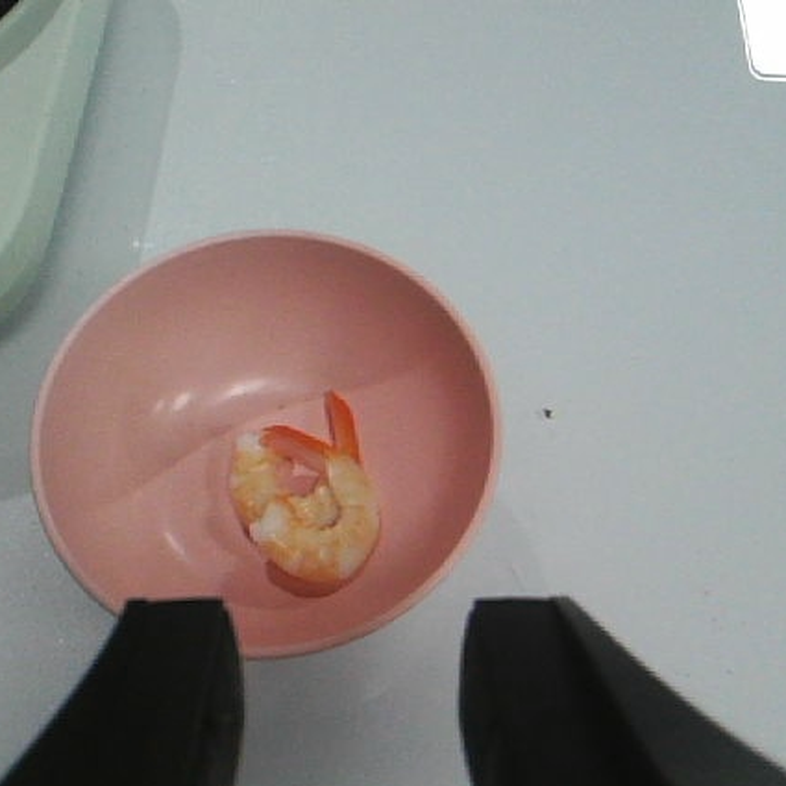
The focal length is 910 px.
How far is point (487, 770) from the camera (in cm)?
9.8
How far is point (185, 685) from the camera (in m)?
0.093
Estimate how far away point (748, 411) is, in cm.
32.7
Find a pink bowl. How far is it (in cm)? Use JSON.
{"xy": [221, 341], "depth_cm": 31.4}
